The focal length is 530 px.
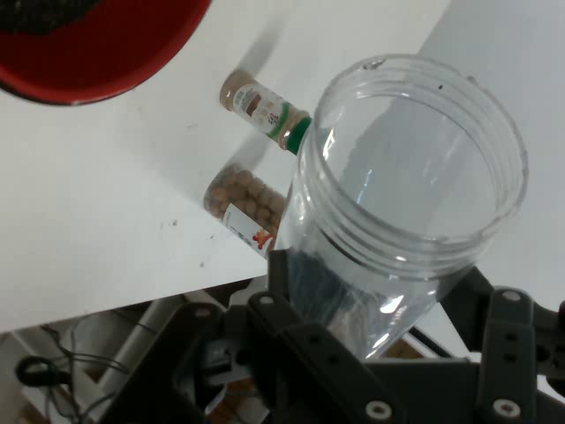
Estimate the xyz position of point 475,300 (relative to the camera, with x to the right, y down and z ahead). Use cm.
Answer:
(5.6, 2.6, 15.8)

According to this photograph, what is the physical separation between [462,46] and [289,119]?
69.7 cm

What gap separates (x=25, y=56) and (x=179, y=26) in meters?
0.082

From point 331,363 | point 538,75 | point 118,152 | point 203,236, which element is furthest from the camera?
point 538,75

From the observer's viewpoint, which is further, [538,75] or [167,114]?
[538,75]

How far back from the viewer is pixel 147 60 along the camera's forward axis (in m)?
0.287

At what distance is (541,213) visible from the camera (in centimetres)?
100.0

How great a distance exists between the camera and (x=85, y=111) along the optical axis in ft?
1.163

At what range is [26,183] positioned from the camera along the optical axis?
1.151 feet

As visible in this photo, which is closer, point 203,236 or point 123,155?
point 123,155

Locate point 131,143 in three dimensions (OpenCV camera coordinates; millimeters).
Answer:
(-116, -52, 412)

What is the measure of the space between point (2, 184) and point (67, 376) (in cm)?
50.6

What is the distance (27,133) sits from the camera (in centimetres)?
32.8

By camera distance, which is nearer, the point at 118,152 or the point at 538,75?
the point at 118,152

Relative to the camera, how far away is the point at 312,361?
0.107 m

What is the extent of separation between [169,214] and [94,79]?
0.263 meters

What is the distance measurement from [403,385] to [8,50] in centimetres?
22.1

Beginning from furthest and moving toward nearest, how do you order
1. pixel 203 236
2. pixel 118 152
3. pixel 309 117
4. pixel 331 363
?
pixel 203 236
pixel 309 117
pixel 118 152
pixel 331 363

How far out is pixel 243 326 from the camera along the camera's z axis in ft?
0.467

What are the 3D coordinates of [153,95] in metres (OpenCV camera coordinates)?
(-0.096, -0.086, 0.398)

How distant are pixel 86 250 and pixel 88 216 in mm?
39

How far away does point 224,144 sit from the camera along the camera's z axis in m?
0.526

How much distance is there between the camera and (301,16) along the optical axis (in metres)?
0.498
